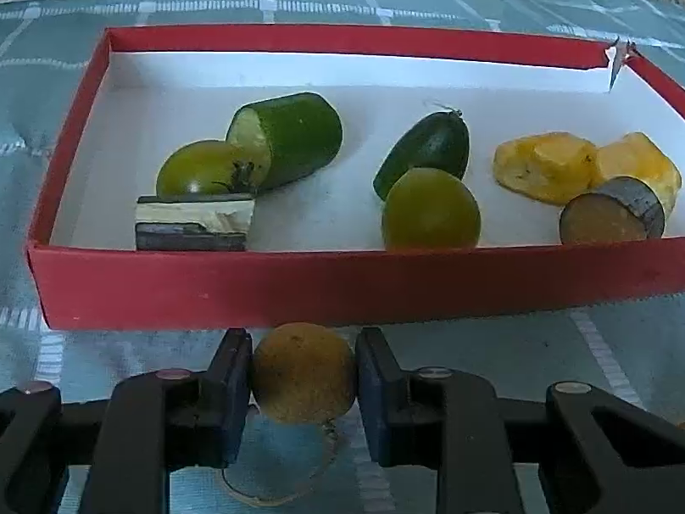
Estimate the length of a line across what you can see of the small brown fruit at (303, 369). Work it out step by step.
Real size ≈ 2.2 cm
Opposite edges: (302, 424), (304, 323)
Size in pixels = sqrt((304 - 302)^2 + (424 - 323)^2) = 101 px
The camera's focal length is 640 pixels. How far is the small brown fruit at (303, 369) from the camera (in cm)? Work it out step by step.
Distance = focal length * real size / size in pixels = 640 * 2.2 / 101 = 13.9 cm
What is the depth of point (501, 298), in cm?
20.0
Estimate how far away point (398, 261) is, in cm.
18.2
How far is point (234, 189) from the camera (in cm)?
21.1
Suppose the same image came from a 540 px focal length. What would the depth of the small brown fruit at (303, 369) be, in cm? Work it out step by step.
Distance = focal length * real size / size in pixels = 540 * 2.2 / 101 = 11.8 cm
